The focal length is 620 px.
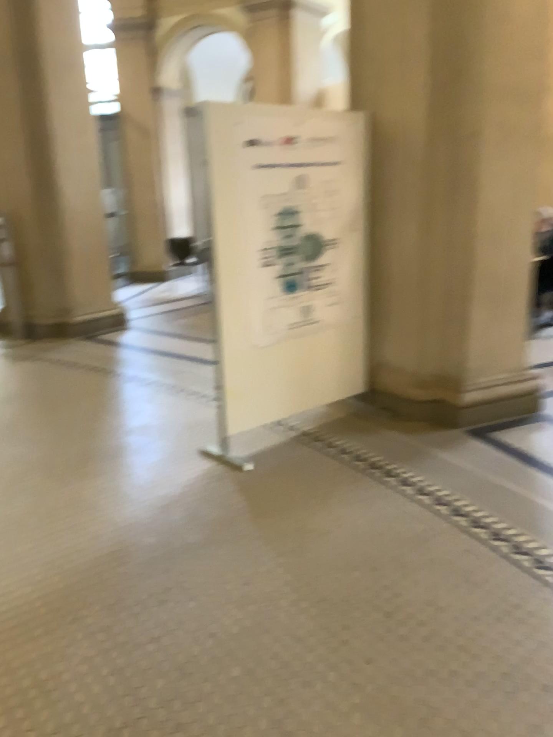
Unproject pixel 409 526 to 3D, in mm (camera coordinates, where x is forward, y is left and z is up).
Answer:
(2824, -601, -734)

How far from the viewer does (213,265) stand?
3443mm

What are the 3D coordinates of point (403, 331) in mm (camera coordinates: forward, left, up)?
(4098, -833, 234)

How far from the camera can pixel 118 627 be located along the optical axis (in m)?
2.23

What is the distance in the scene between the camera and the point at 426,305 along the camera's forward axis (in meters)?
3.99

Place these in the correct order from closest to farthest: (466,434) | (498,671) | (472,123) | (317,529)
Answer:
(498,671), (317,529), (472,123), (466,434)

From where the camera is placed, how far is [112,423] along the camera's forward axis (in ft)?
13.8

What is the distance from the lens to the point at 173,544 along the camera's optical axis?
273 cm

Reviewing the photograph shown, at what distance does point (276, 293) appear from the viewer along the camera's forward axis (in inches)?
142

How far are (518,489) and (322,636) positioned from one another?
149 centimetres

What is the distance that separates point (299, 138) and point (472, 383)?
1860mm

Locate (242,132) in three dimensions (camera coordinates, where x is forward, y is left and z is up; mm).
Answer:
(3254, 188, 1233)

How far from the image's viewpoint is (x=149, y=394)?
15.6ft

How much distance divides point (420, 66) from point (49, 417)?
10.9 ft

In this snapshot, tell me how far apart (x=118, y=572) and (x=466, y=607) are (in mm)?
1380

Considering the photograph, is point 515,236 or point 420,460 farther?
point 515,236

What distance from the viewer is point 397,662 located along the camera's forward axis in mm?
2023

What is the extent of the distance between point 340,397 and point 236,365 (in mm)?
961

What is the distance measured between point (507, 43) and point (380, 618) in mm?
3129

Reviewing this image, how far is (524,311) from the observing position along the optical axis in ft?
13.4

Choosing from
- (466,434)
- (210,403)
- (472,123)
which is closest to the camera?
(472,123)

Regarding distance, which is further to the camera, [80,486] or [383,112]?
[383,112]
